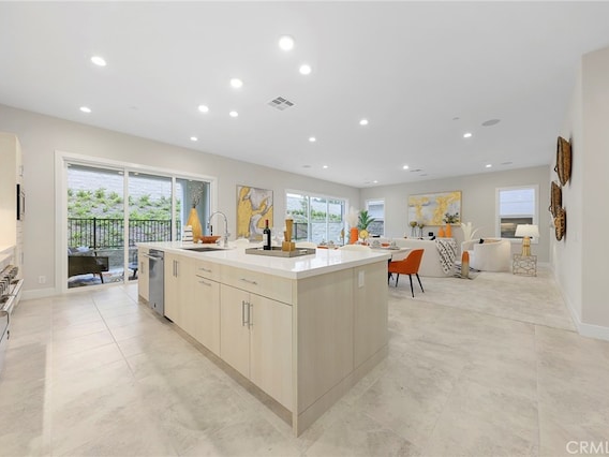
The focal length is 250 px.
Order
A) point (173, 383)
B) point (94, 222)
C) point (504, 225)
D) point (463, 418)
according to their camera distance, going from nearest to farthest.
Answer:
point (463, 418) < point (173, 383) < point (94, 222) < point (504, 225)

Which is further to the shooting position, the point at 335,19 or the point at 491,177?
the point at 491,177

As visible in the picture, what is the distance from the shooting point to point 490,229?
8.03 m

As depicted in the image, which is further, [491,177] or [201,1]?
[491,177]

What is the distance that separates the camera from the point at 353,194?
35.7 ft

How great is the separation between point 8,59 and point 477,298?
21.5 ft

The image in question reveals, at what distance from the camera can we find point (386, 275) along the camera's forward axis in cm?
213

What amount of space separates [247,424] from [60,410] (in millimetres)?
1167

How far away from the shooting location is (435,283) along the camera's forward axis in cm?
494

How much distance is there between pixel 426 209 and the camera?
364 inches

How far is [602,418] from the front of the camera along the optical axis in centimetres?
144

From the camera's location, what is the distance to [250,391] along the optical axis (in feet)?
5.66

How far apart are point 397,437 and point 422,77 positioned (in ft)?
11.3

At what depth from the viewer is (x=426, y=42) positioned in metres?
2.39

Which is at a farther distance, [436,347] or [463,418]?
[436,347]

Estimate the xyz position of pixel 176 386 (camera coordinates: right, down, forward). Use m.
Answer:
(-0.89, 1.11, 1.78)

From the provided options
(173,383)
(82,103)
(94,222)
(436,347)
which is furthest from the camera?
(94,222)

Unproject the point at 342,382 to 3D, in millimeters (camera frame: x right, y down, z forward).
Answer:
(250, 1008, 1659)

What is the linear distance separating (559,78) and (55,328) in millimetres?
6407

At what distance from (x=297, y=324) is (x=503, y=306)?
3.58 meters

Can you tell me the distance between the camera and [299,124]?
4424 millimetres

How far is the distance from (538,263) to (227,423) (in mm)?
9125

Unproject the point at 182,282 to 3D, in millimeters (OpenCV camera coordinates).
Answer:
(-1186, 530, 2487)
